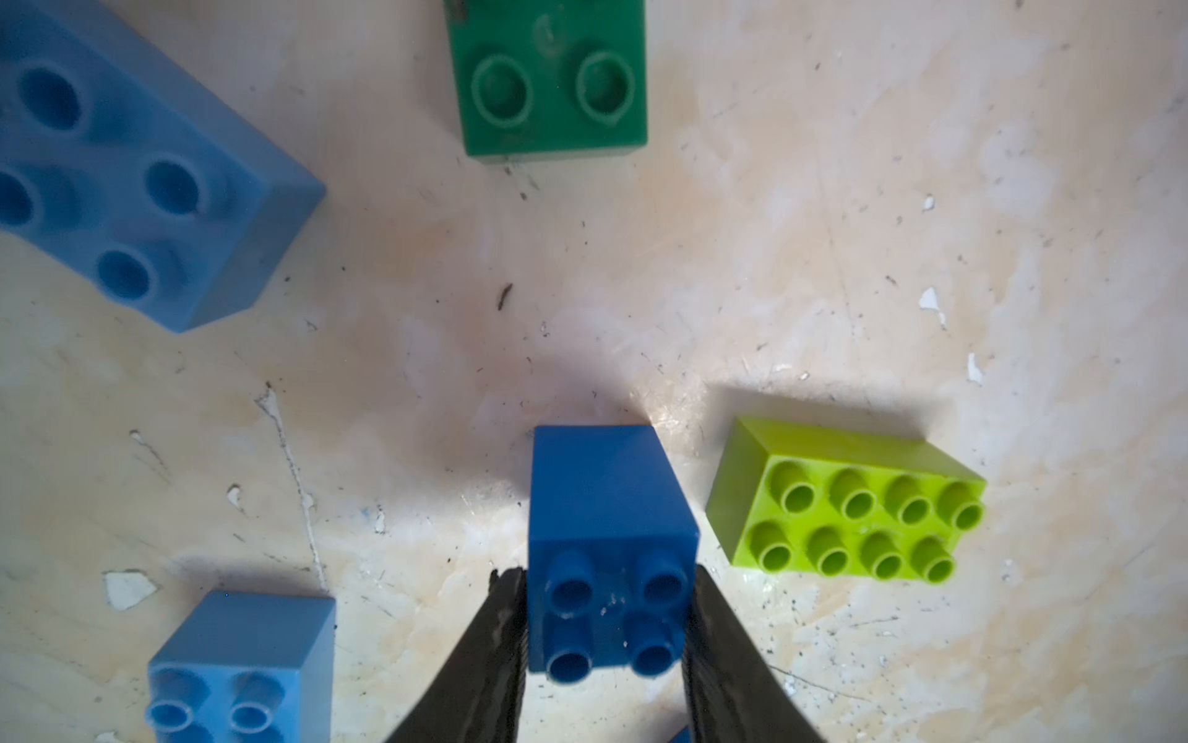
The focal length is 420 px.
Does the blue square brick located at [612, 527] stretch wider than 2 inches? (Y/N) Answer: N.
